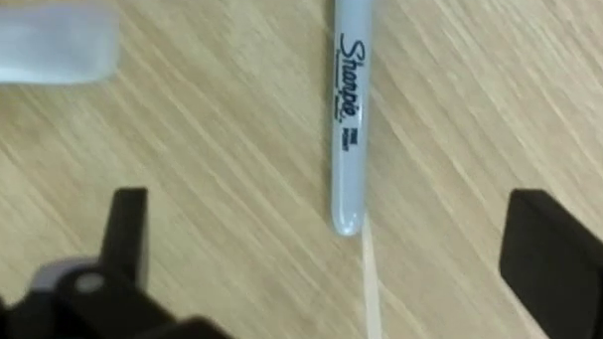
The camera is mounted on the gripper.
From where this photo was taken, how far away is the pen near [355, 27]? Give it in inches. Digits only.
9.4
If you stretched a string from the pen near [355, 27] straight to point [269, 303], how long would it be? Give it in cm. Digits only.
10.1
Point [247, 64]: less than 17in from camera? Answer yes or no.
yes
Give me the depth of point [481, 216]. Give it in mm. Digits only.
269
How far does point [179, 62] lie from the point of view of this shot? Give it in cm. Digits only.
23.9
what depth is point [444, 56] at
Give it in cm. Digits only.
25.4
